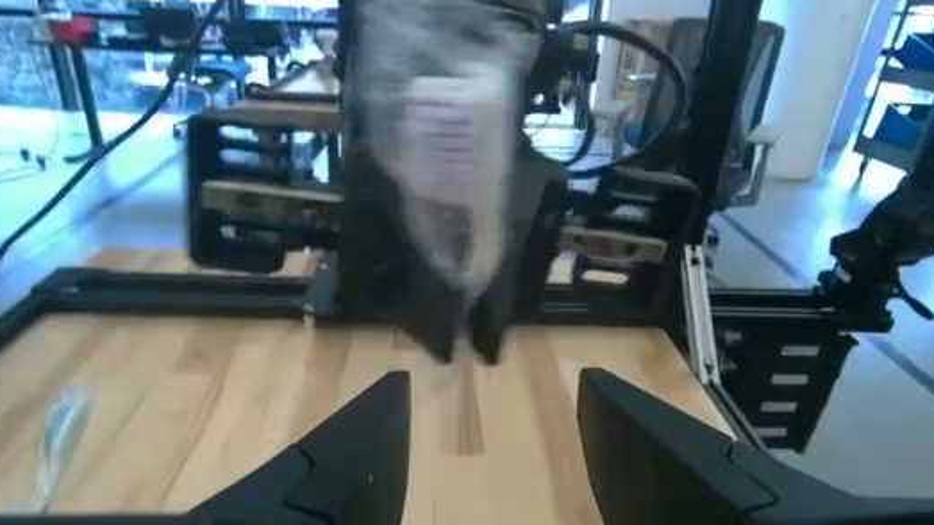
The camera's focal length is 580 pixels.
Question: Estimate the gripper-frame move that brings the fingertips to the toothbrush at column 65, row 424.
Answer: 19.7 centimeters left, 10.4 centimeters down and 14.2 centimeters forward, relative to the hand.

